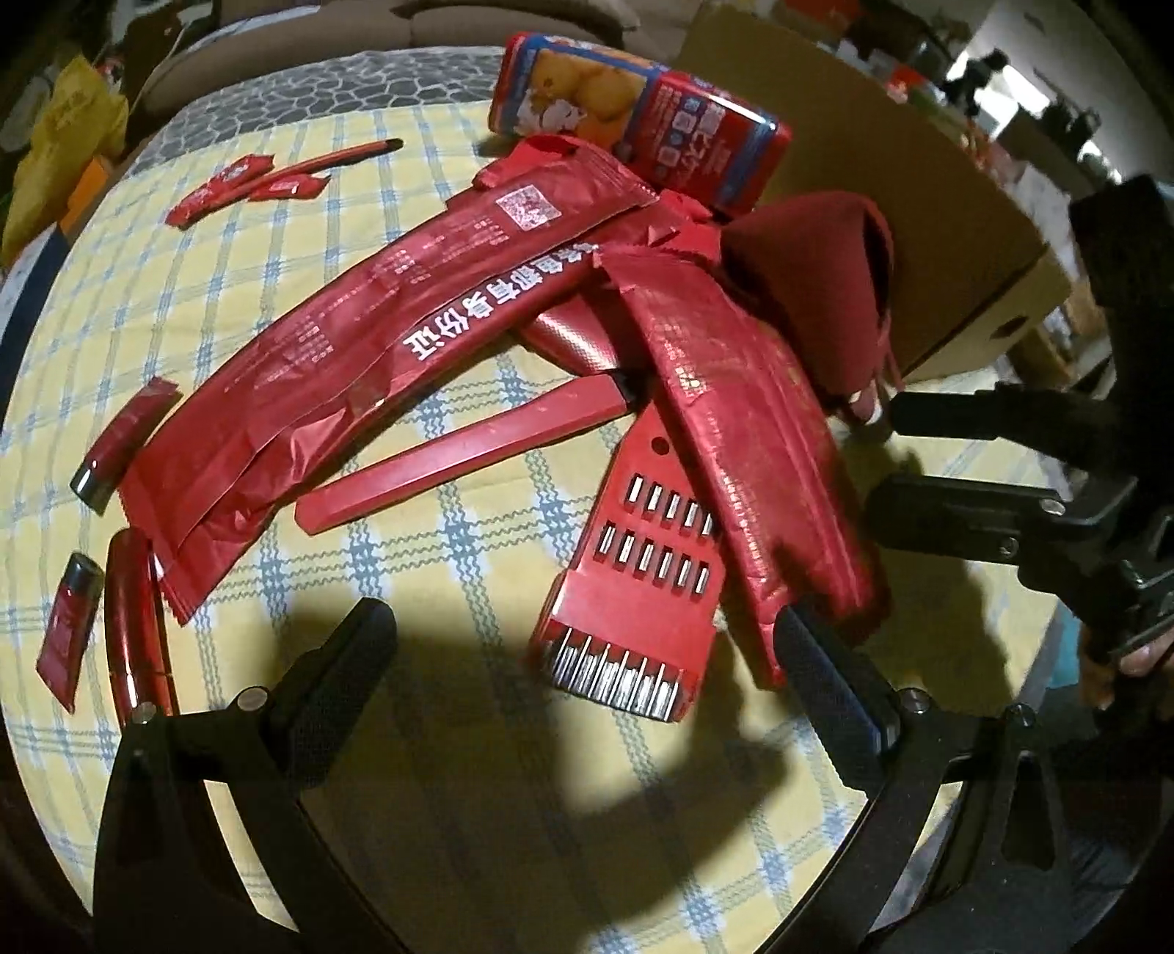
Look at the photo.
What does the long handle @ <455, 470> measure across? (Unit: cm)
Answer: 1.3cm
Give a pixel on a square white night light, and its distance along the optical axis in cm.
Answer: I don't see the square white night light anywhere in the frame.
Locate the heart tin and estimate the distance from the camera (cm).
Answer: I can't tell, because I don't see any heart tin.
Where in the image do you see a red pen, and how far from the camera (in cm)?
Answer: <345, 158>, 18.3cm
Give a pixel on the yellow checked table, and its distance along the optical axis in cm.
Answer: <469, 808>, 9.1cm
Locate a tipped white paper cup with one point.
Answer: I can't see the tipped white paper cup here.
